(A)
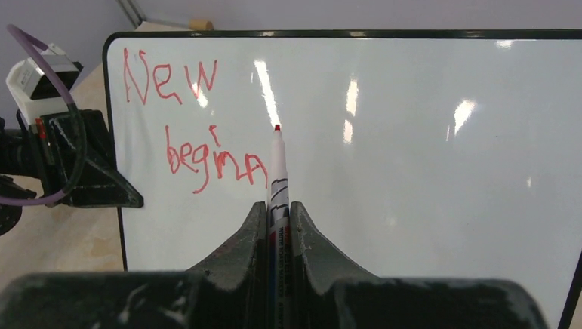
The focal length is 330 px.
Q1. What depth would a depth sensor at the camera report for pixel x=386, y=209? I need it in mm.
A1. 243 mm.

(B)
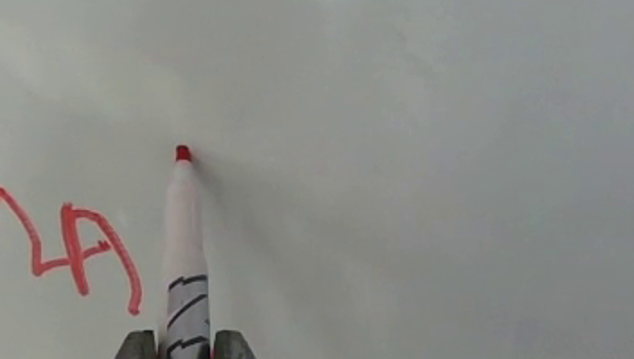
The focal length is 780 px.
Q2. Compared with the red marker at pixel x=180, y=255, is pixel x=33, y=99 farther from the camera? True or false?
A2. True.

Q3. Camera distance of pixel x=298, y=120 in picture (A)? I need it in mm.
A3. 255 mm.

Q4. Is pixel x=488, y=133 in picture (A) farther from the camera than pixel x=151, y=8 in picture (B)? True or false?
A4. True.

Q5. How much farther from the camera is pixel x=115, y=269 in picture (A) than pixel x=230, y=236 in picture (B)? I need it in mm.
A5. 242 mm.

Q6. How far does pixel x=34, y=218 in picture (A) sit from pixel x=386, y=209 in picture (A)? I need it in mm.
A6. 531 mm.

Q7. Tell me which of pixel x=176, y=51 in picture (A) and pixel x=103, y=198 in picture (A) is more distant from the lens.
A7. Pixel x=103, y=198 in picture (A).

